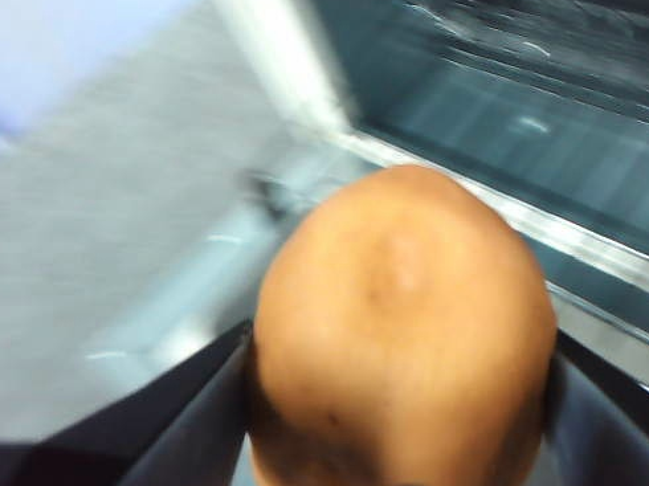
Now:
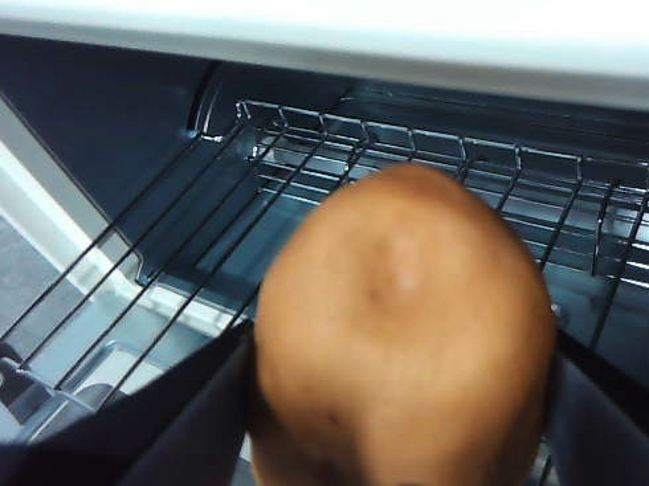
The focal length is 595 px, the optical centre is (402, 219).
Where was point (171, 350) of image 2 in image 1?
hidden
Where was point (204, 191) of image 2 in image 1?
[398, 56]
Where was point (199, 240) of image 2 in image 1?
[390, 99]
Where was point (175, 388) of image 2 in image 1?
on the gripper
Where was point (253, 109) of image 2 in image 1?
out of view
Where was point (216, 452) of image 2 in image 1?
on the gripper
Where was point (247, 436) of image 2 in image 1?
on the gripper
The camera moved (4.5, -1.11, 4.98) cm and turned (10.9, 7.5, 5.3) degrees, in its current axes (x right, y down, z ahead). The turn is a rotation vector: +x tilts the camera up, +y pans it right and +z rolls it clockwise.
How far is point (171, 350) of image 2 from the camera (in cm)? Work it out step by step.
Same point in image 1: hidden, so can't triangulate
Depth by eye ~ 25.9 cm
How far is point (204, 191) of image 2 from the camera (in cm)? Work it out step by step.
Same point in image 1: (398, 56)
Lens distortion: small
Without the rotation = (398, 56) rotated by (-10.9, -7.5, -5.3) degrees = (311, 177)
Parallax in x = 311 - 204 = 107 px
Pixels from centre = 311 - 402 = -91 px
Depth = (focal length * move right - pixels from centre * move ahead) / parallax = (595 * 4.5 - (-91) * 4.98) / 107 = (2677.5 - (-453.18)) / 107 = 3130.68 / 107 = 29.3 cm
